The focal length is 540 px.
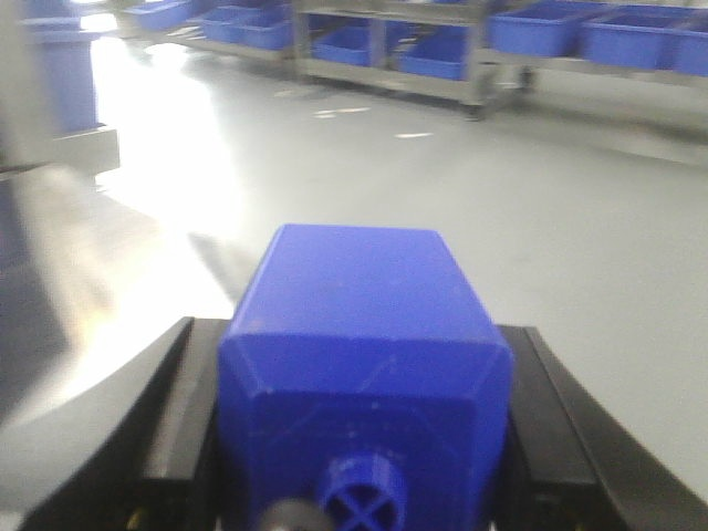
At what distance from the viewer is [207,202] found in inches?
89.90

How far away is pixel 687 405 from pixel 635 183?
118.9cm

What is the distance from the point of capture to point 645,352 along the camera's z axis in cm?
146.8

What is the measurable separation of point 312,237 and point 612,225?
2113 millimetres

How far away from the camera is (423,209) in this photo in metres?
2.146

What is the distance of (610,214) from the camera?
6.769 ft

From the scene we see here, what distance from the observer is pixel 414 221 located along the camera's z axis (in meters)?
2.098

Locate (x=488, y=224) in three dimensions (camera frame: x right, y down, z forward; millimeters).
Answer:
(540, -62, 2034)

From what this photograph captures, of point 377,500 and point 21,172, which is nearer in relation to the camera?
point 377,500

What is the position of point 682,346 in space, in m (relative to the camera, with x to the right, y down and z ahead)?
(0.906, 0.283, 1.479)

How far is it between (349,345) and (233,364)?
1.7 centimetres

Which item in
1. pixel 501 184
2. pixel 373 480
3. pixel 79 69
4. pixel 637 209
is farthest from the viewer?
pixel 501 184

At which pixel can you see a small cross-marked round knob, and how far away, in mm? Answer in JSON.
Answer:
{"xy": [364, 499], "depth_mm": 78}

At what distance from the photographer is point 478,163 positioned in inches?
97.71

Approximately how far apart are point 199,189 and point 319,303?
94.12 inches

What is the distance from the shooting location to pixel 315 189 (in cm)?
233.8

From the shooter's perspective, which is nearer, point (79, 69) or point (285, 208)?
point (79, 69)

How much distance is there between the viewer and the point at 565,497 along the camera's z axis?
0.073m
